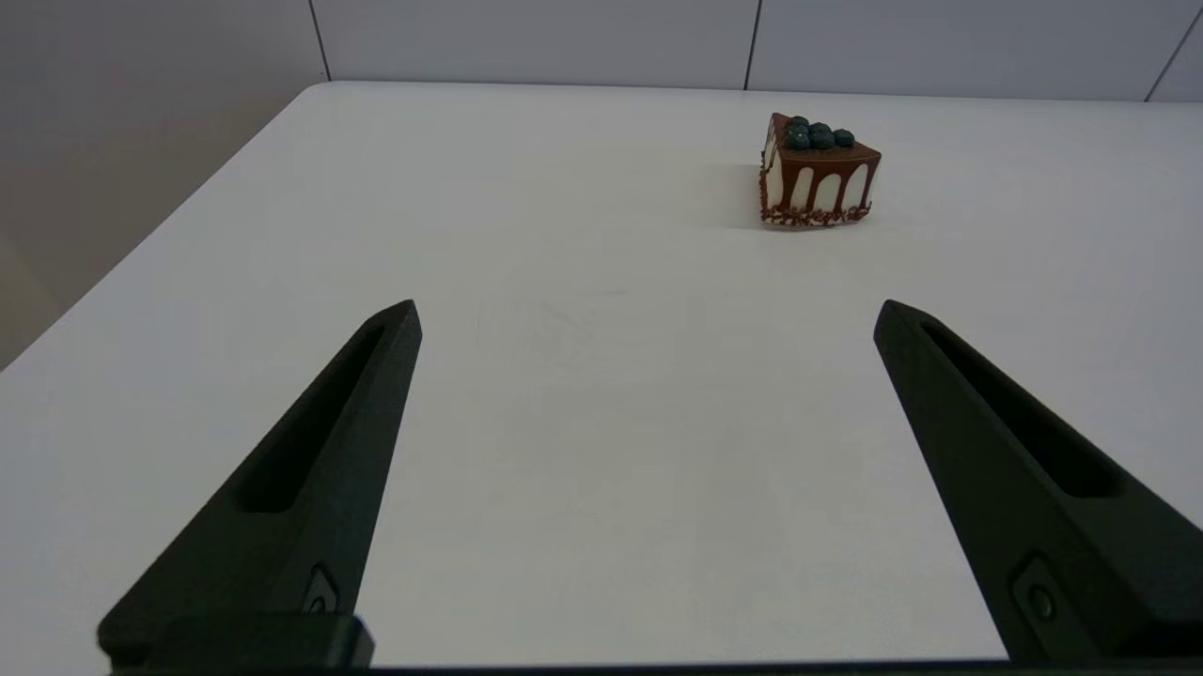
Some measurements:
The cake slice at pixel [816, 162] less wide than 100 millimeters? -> yes
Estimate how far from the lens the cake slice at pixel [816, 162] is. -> 36.2 centimeters or so.
